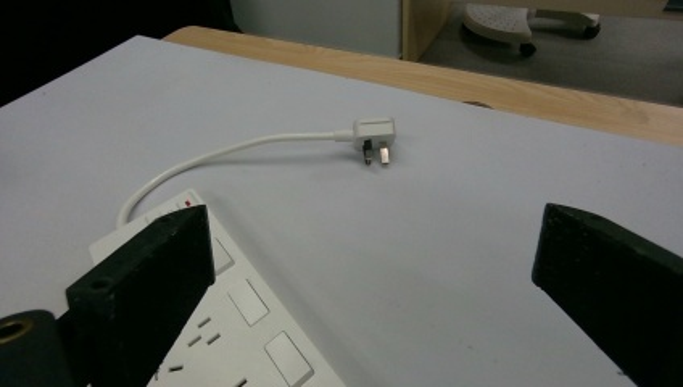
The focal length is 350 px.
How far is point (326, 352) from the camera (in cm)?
20.8
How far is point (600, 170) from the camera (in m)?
0.280
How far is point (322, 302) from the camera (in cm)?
22.9
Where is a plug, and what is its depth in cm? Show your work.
Pixel: (372, 129)
Edge pixels: (353, 141), (392, 141)
Size in the image = 392 - 353 = 39 px
True size ~ 3.4 cm
Depth = focal length * true size / size in the image = 350 * 3.4 / 39 = 30.5 cm
